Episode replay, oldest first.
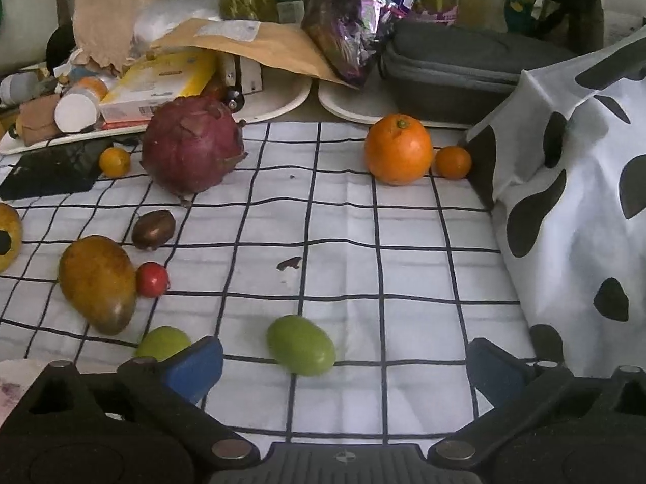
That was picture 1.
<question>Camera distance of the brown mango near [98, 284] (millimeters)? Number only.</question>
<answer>188</answer>
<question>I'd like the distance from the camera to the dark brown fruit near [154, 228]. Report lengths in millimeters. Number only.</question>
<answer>234</answer>
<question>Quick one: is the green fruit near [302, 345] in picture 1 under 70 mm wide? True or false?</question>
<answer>true</answer>
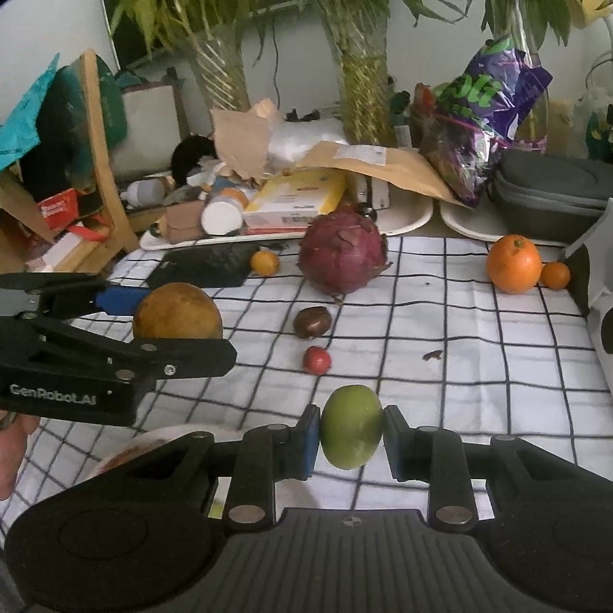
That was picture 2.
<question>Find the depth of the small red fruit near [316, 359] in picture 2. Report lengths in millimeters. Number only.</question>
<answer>261</answer>
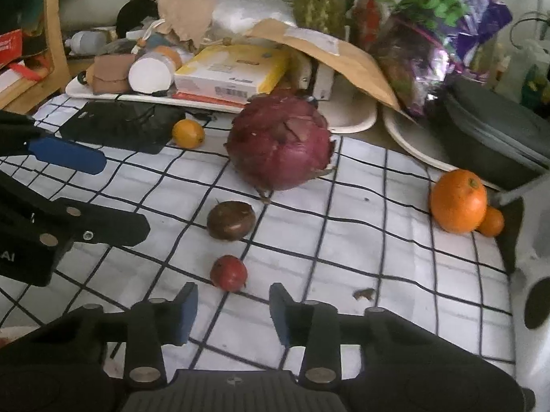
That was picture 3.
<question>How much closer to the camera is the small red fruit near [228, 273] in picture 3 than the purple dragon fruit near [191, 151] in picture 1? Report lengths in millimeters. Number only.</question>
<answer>64</answer>
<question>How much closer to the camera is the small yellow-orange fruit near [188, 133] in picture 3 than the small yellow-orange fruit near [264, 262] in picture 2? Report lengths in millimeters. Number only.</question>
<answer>93</answer>
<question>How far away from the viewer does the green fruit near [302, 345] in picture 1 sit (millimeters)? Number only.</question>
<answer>181</answer>
